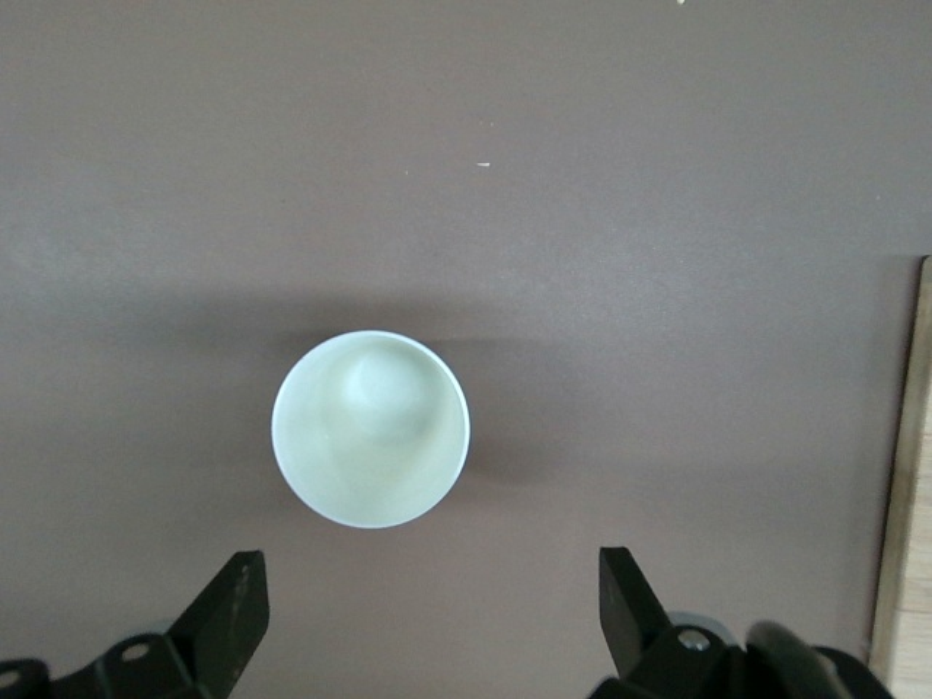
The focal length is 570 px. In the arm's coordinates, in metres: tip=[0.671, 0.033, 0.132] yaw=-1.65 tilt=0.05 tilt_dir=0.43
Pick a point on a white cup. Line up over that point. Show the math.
White cup: at (370, 415)
Spot straight below the gripper: (442, 502)
Offset right in the image: about -0.042 m
Offset up in the image: about 0.018 m
Image right, in the arm's axes = (cos(yaw), sin(yaw)) = (cos(-1.65), sin(-1.65)) = (-0.079, -0.997)
Image up, in the arm's axes = (-sin(yaw), cos(yaw)) = (0.997, -0.079)
Move = offset right * image right + offset up * image up = -0.042 * (-0.079, -0.997) + 0.018 * (0.997, -0.079) = (0.021, 0.040) m
New position = tip + move = (0.671, 0.033) + (0.021, 0.040) = (0.692, 0.073) m
Distance to move = sqrt(0.021^2 + 0.040^2) = 0.045 m
Already lined up (within 0.02 m)? 0.045 >= 0.02, so no
